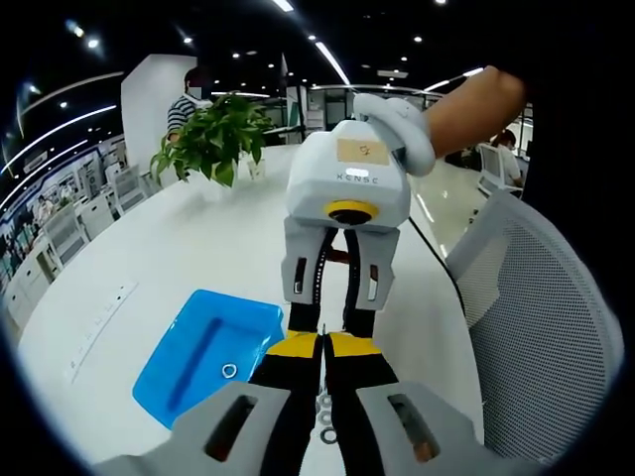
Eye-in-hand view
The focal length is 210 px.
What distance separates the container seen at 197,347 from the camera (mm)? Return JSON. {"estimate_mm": 201}
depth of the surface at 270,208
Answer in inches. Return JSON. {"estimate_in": 21.2}
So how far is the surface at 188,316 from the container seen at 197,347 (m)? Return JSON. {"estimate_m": 0.043}
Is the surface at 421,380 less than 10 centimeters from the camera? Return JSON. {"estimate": false}
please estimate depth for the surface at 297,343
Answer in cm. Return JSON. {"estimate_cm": 9.5}
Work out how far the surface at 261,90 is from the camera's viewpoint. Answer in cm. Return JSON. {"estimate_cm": 426.2}
